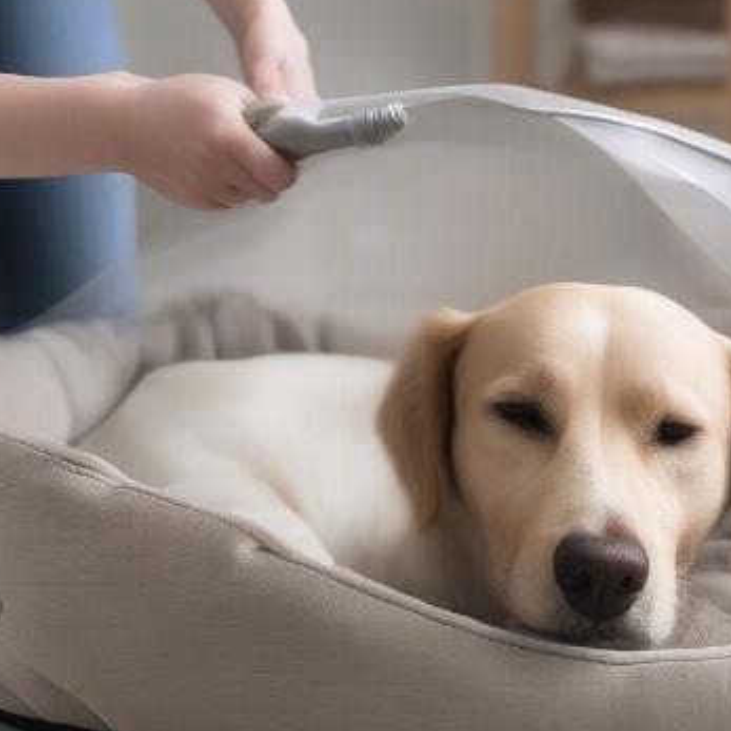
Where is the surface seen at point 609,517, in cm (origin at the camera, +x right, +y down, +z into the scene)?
(15, 9, 118)

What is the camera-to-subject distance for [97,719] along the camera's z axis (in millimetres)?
1252

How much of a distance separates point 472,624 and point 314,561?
10cm

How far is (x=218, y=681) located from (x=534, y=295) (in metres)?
0.36

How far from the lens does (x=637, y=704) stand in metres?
1.13

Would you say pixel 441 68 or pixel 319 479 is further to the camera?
pixel 441 68

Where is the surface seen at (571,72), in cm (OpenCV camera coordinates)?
(35, -49, 330)

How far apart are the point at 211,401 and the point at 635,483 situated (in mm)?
406

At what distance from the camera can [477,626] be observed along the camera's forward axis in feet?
3.81

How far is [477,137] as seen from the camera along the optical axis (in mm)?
1327

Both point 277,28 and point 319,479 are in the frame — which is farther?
point 277,28

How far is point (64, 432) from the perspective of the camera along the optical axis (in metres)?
1.61

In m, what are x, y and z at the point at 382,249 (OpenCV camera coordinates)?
(0.01, -0.08, 1.42)

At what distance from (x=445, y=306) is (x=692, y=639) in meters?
0.31

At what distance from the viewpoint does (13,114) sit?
1.34m

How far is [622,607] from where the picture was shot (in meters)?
1.18

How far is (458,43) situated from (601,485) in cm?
258

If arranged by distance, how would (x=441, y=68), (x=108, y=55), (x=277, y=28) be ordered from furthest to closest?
(x=441, y=68) → (x=108, y=55) → (x=277, y=28)

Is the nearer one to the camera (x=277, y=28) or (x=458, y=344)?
(x=458, y=344)

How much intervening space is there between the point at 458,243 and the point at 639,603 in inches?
13.7

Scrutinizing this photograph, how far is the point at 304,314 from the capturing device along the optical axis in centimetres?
148

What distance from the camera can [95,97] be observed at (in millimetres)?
1308

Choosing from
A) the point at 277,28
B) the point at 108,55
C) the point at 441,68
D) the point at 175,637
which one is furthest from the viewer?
the point at 441,68
